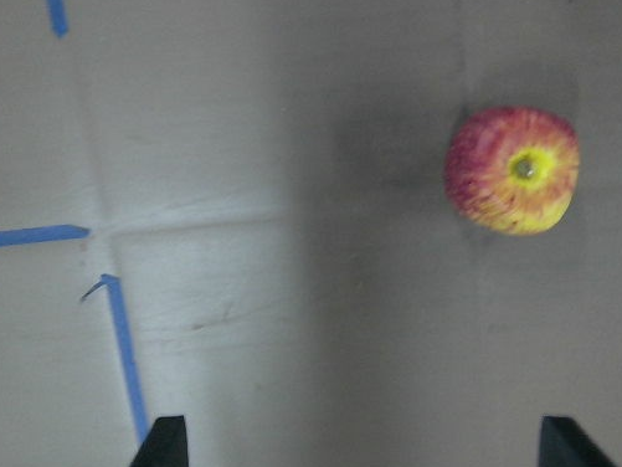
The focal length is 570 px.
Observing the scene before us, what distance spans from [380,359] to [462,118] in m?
0.173

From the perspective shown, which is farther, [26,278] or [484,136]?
[26,278]

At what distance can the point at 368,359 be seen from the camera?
1.325ft

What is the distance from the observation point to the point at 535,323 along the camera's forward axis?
1.295ft

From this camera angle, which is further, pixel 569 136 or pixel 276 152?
pixel 276 152

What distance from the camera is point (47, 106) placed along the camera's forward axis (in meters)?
0.377

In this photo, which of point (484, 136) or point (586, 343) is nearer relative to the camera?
point (484, 136)

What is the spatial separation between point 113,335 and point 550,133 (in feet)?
1.028

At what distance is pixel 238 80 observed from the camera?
0.370m

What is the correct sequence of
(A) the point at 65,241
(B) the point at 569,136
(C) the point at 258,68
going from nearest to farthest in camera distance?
1. (B) the point at 569,136
2. (C) the point at 258,68
3. (A) the point at 65,241

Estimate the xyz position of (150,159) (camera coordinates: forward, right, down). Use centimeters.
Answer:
(38.2, -10.7, -4.9)

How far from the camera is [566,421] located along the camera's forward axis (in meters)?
0.140

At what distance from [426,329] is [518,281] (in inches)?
2.75

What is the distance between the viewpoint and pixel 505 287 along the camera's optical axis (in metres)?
0.391

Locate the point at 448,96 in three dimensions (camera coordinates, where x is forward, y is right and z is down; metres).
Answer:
(0.369, 0.088, -0.088)

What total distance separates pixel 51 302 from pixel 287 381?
0.578 feet

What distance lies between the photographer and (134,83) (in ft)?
1.224

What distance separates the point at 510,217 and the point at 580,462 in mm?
220

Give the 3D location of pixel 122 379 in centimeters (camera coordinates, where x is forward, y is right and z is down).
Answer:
(41.3, -13.7, 10.6)

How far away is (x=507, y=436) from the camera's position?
0.412m

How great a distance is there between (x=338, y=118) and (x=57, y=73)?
0.185 meters

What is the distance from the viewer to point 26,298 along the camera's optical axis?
1.324 feet

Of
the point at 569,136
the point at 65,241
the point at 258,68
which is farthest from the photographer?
the point at 65,241
